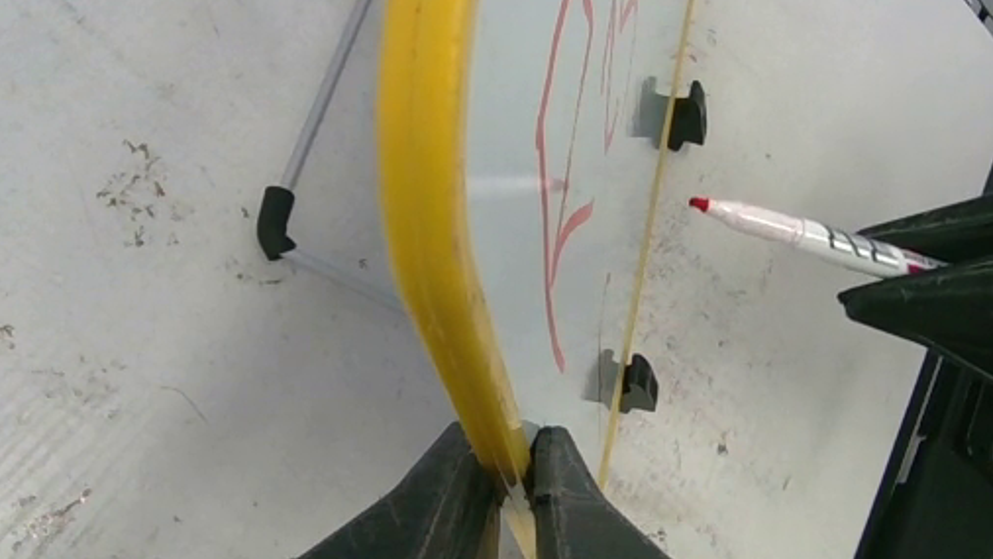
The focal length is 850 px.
To line up with the marker at (866, 255), the gripper must shift right.
Counting only the direction the gripper points, the marker at (866, 255) is ahead of the jaw tips by 9.3 centimetres.
